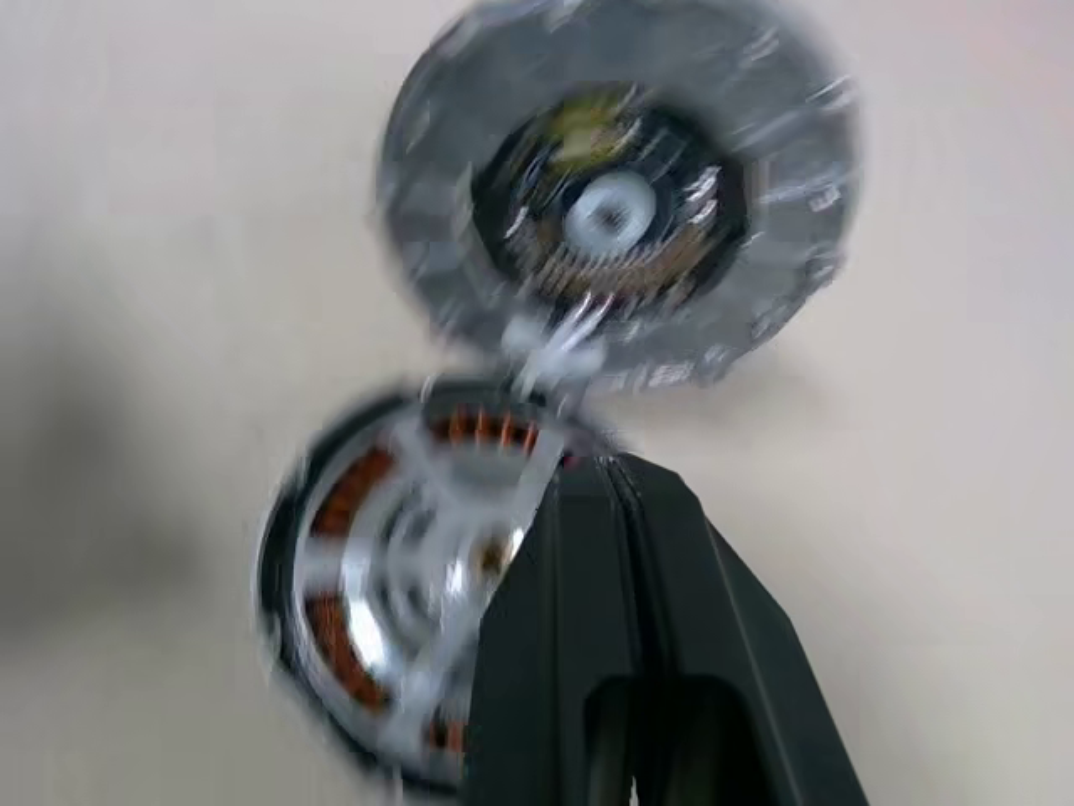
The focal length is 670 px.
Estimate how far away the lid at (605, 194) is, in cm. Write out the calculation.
True span ≈ 9.2 cm
Edge pixels: (378, 194), (855, 194)
Apparent span = 855 − 378 = 477 px
Depth = focal length × true span ÷ apparent span = 670 × 9.2 ÷ 477 = 12.9 cm
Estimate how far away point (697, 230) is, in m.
0.14
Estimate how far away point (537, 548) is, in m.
0.07
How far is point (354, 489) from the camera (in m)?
0.15
